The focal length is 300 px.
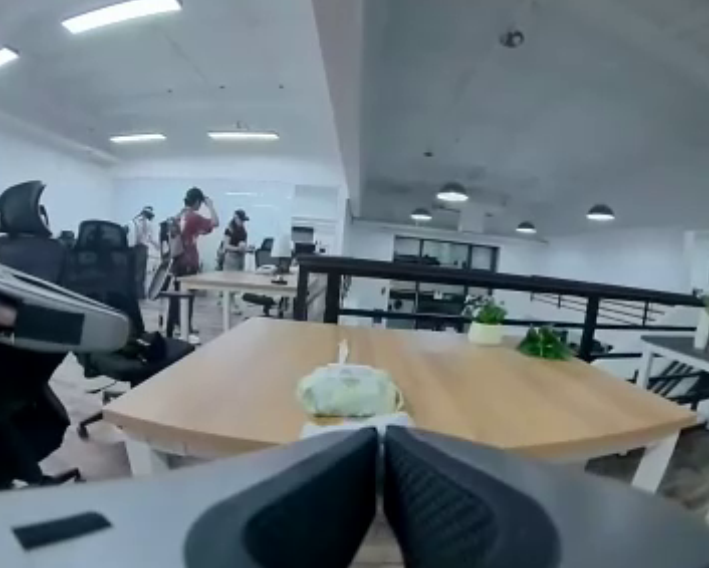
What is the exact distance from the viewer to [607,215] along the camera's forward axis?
4.272m

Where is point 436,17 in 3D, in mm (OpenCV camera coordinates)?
(781, -2712, 2400)

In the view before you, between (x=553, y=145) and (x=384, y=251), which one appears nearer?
(x=553, y=145)

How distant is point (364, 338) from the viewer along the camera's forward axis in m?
1.033

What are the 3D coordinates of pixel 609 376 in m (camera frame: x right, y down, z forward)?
(0.749, 0.279, 0.704)

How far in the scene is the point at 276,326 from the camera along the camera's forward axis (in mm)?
1092

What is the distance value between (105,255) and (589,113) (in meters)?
5.510

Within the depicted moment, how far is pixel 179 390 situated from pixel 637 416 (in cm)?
94.1

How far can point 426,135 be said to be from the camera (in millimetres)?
4943

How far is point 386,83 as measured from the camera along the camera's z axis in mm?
3741

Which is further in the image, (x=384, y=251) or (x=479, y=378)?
(x=384, y=251)

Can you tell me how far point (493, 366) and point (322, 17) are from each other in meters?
1.675

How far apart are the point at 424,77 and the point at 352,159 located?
1552mm

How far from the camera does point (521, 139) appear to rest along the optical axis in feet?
14.398

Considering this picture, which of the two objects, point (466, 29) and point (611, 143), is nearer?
point (466, 29)

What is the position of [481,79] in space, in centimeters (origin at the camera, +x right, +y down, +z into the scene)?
(157.8, -263.6, 323.8)

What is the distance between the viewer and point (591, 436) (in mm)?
416

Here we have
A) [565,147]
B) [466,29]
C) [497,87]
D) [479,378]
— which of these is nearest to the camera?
[479,378]

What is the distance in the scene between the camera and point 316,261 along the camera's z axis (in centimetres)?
135.9

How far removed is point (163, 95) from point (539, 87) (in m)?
6.058

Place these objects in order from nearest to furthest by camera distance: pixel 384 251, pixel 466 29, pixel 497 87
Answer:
1. pixel 466 29
2. pixel 497 87
3. pixel 384 251

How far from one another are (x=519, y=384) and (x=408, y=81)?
4202 millimetres

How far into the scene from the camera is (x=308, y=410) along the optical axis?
1.609ft
